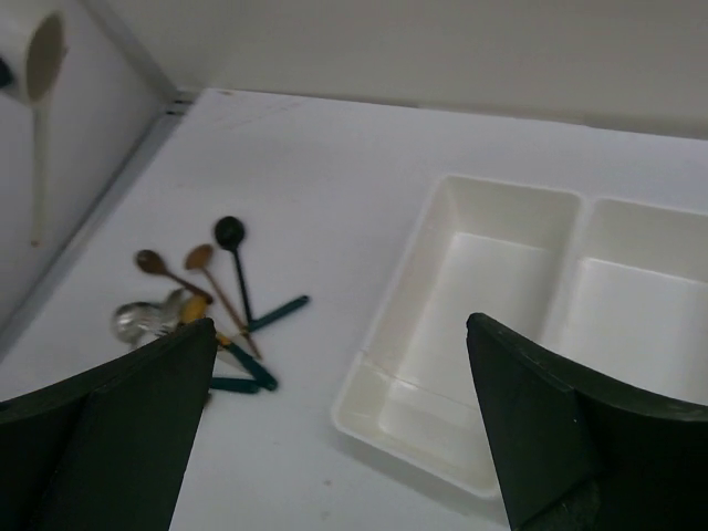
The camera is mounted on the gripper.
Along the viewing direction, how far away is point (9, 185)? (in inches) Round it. 27 in
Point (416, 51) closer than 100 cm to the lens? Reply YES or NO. YES
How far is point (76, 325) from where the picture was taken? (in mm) 619 mm
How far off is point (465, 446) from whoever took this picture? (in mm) 399 mm
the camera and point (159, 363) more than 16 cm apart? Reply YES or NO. NO
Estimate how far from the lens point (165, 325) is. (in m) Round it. 0.57 m
